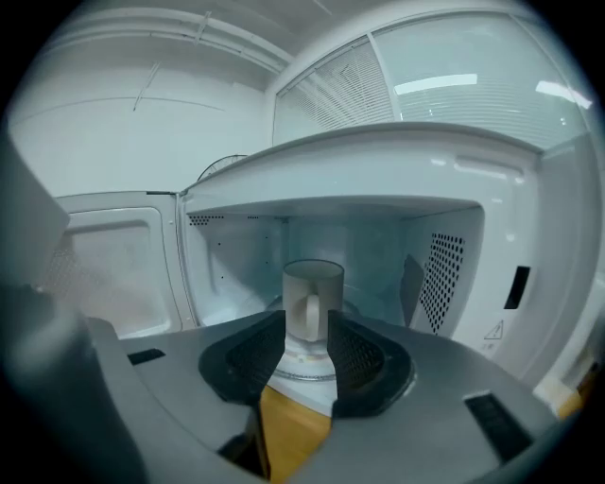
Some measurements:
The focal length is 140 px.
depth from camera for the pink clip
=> pink clip not visible
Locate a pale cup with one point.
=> [311, 305]
